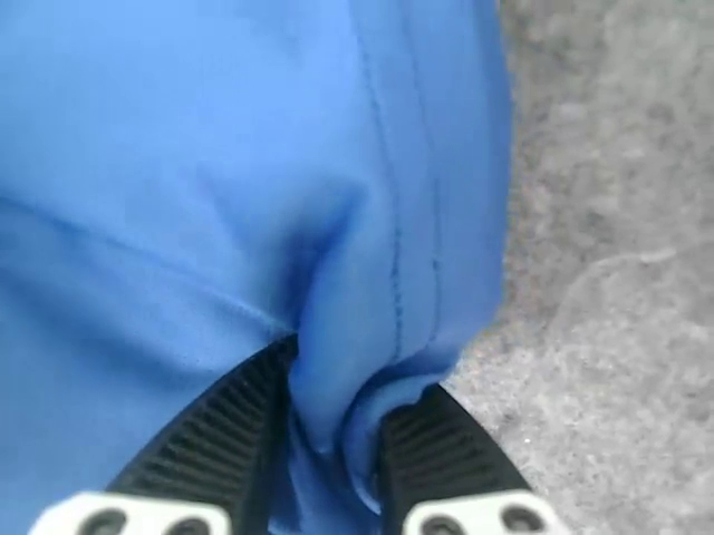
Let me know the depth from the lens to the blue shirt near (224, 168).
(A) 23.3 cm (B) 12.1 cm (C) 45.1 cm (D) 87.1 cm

B

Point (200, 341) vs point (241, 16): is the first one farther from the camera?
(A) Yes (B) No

A

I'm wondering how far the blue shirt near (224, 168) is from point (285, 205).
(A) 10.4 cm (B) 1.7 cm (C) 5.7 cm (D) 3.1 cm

B

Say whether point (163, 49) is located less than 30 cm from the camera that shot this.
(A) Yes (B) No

A

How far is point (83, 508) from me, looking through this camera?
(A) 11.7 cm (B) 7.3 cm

B

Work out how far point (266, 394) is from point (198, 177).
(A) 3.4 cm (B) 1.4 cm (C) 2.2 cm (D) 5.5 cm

D

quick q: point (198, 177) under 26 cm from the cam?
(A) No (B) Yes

B

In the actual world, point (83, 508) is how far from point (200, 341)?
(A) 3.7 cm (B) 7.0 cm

B

